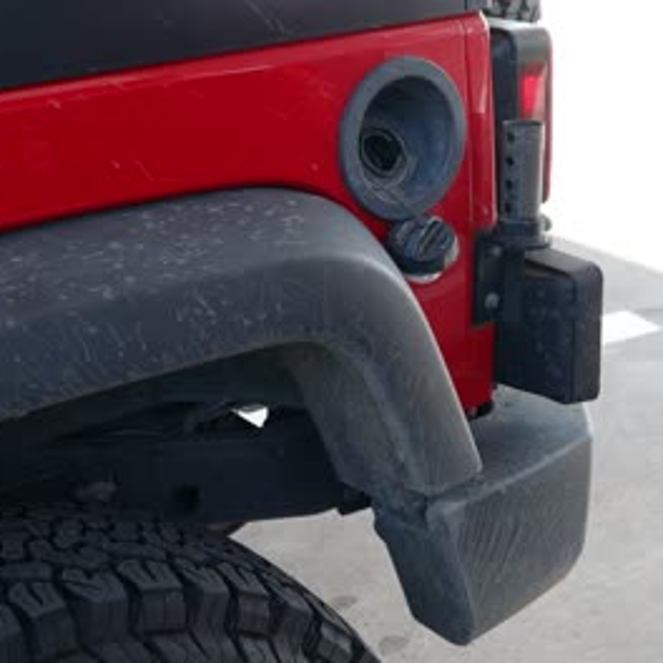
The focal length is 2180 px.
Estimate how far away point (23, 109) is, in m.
2.163
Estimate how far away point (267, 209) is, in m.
2.308
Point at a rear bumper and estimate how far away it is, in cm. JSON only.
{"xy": [498, 521], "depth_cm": 254.6}
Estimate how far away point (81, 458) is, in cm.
258.2
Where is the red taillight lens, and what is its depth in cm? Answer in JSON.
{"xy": [523, 79], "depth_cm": 261.9}
